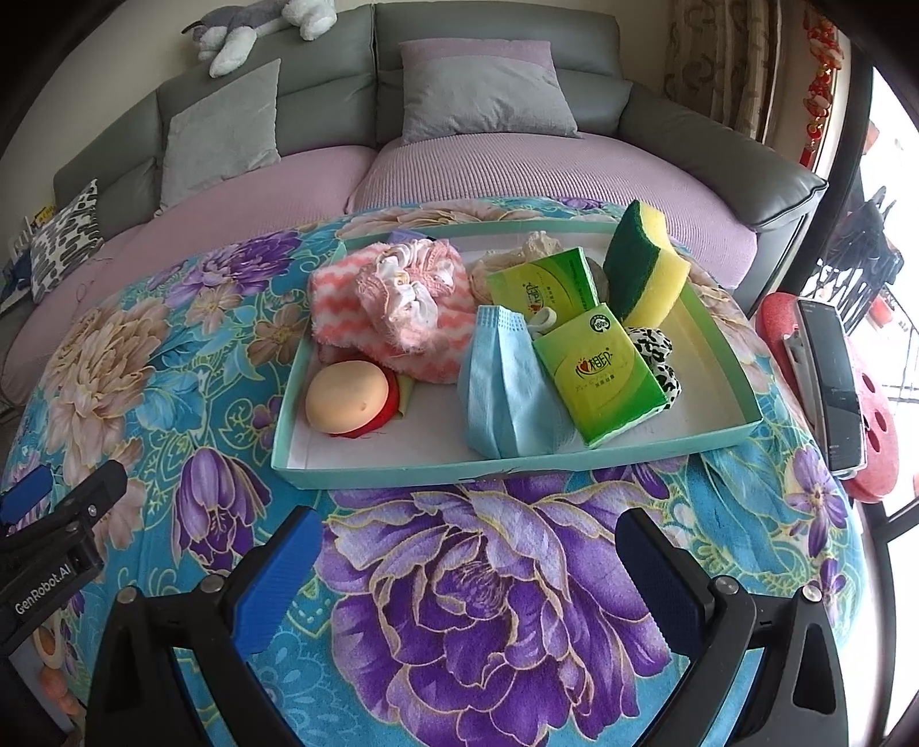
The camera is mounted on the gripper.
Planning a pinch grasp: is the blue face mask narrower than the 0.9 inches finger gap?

No.

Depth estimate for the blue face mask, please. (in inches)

6.8 inches.

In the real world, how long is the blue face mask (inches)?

3.0 inches.

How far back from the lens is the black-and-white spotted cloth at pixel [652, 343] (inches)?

7.1 inches.

